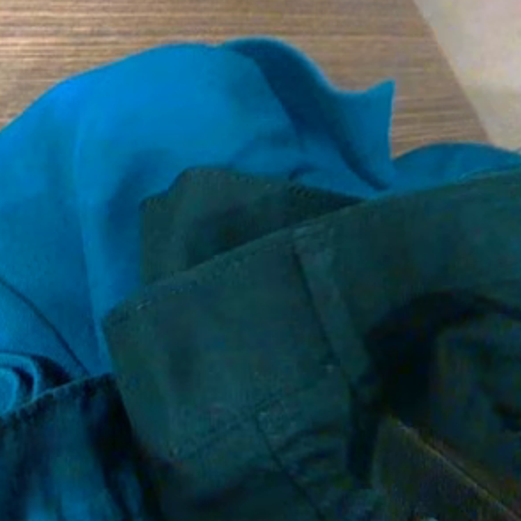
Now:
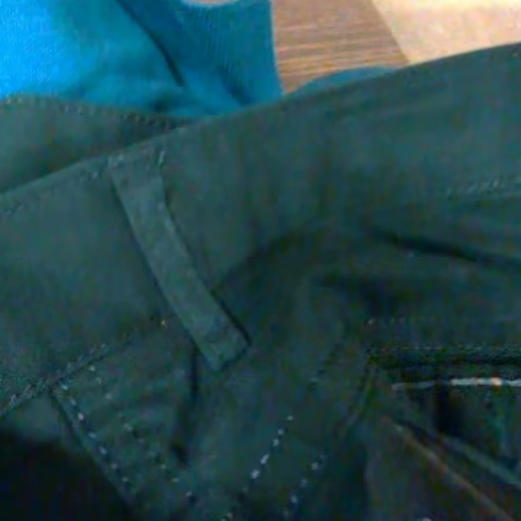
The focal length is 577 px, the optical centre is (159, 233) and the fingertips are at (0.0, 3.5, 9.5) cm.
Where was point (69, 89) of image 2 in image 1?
[230, 155]
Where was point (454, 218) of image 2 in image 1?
out of view
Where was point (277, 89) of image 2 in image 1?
[387, 161]
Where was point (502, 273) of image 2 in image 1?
out of view
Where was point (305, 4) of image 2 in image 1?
[399, 77]
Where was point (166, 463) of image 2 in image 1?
[346, 479]
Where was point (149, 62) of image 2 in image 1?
[287, 133]
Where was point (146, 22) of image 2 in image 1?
[283, 96]
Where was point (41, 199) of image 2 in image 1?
[244, 262]
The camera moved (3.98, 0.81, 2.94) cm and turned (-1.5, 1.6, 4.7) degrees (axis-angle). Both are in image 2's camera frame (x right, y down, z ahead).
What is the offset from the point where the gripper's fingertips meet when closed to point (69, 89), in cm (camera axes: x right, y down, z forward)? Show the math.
In image 1: (230, 155)
Lens distortion: small
With the camera's turn undone = (230, 155) rotated by (1.5, -1.6, -4.7) degrees = (207, 135)
Parallax in x = 207 − 69 = 138 px
Pixels from centre = 207 − 159 = 48 px
Depth = (focal length × move right − pixels from centre × move ahead) / parallax = (577 × 3.98 − 48 × 2.94) / 138 = (2296.46 − 141.12) / 138 = 2155.34 / 138 = 15.6 cm
Right of the camera = (x − centre x) × depth / focal length = (69 − 159) × 15.6 / 577 = -2.4 cm
Down from the camera = (y − centre y) × depth / focal length = (89 − 233) × 15.6 / 577 = -3.9 cm
Offset = (right, down, depth) − fingertips = (-2.4, -3.9, 15.6) − (0.0, 3.5, 9.5) = (-2.4, -7.4, 6.1) cm
Would the fingertips close on that exact spot? no
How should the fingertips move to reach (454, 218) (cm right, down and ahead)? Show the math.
In image 1: out of view, so can't triangulate
Depth ≈ 15.4 cm
Right of the camera = (x − centre x) × depth / focal length = (454 − 159) × 15.4 / 577 = 7.9 cm
Down from the camera = (y − centre y) × depth / focal length = (218 − 233) × 15.4 / 577 = -0.4 cm
Offset = (right, down, depth) − fingertips = (7.9, -0.4, 15.4) − (0.0, 3.5, 9.5) = (7.9, -3.9, 5.9) cm
Would the fingertips close on that exact spot? no
